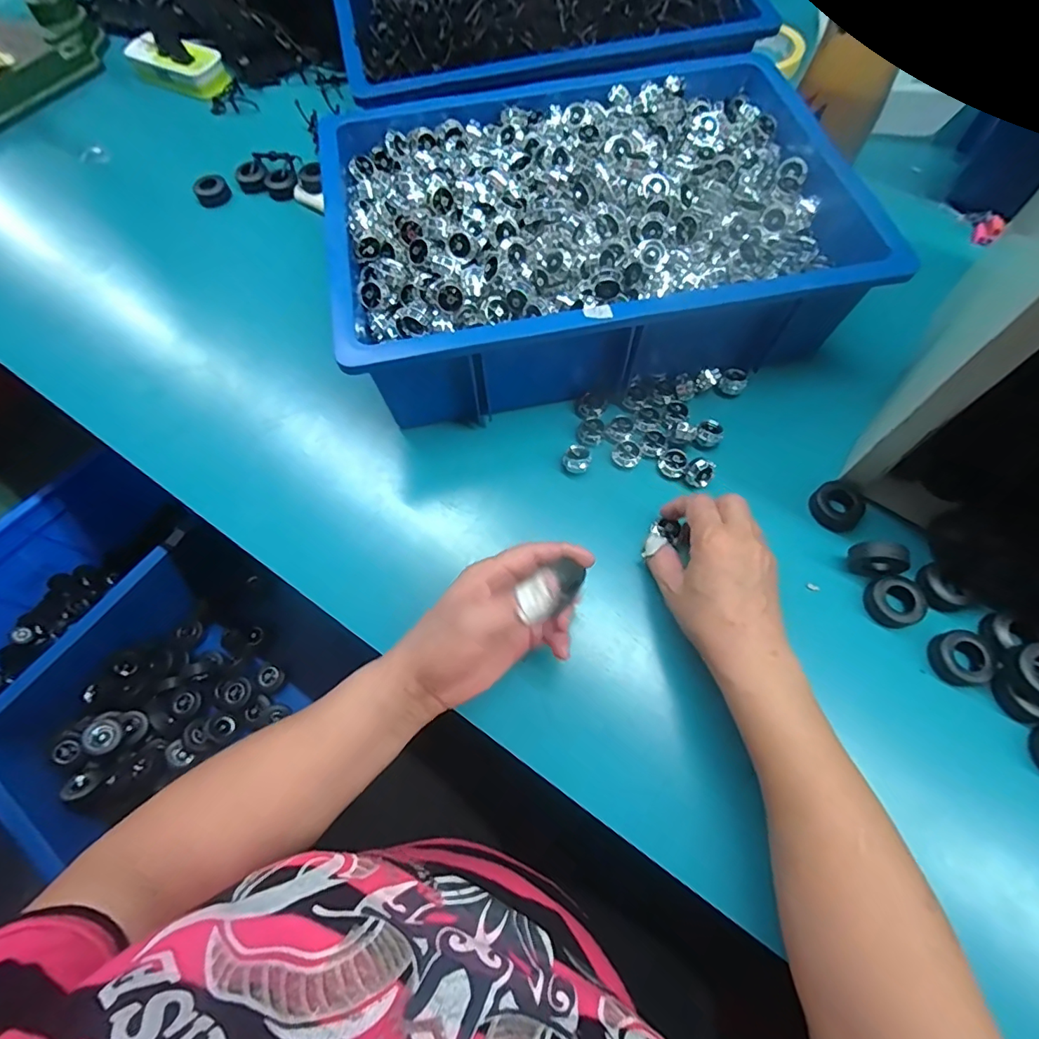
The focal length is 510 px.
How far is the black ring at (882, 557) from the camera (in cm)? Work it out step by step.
Edge pixels: (845, 560), (910, 560)
True size ~ 4.9 cm
Size in pixels = 910 - 845 = 65 px
Depth = focal length * true size / size in pixels = 510 * 4.9 / 65 = 38.4 cm
